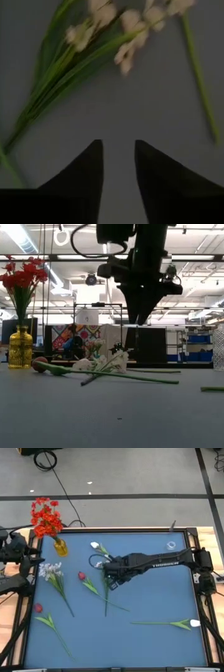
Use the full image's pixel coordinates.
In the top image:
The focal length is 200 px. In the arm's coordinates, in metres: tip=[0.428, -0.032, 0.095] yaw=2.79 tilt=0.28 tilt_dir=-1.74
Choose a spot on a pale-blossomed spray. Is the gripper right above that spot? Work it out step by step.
Pale-blossomed spray: at (131, 22)
Where the gripper would land: (116, 123)
Gap right in the image ≈ 0.012 m
Gap up in the image ≈ 0.093 m
Image right, in the arm's axes = (cos(yaw), sin(yaw)) = (cos(2.79), sin(2.79)) = (-0.939, 0.344)
Image up, in the arm's axes = (-sin(yaw), cos(yaw)) = (-0.344, -0.939)
Move = gap right · image right + gap up · image up = 0.012 · (-0.939, 0.344) + 0.093 · (-0.344, -0.939) = (-0.043, -0.083) m
Target = tip + move = (0.428, -0.032) + (-0.043, -0.083) = (0.385, -0.115) m
Distance to move = √((-0.043)² + (-0.083)²) = 0.093 m
Lined up (within 0.02 m)? 0.093 ≥ 0.02, so no
